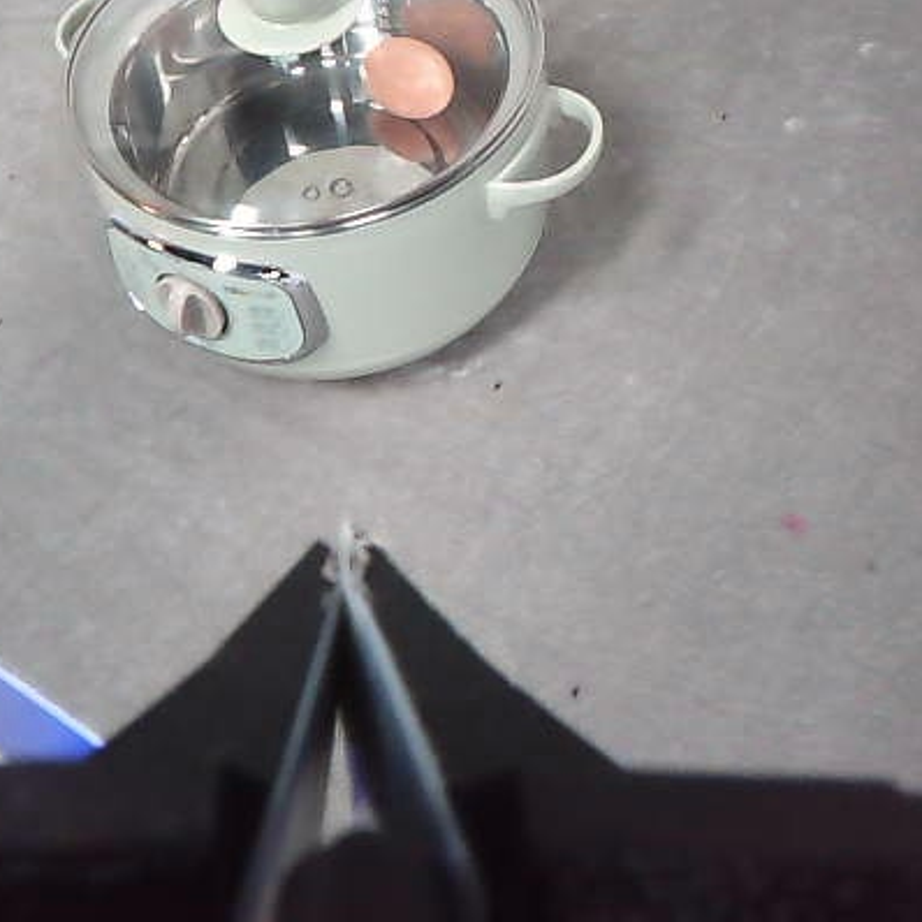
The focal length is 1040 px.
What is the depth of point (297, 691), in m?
0.090
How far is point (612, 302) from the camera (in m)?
0.573
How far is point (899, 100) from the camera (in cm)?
62.4
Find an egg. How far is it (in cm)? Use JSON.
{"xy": [411, 75], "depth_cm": 58.8}
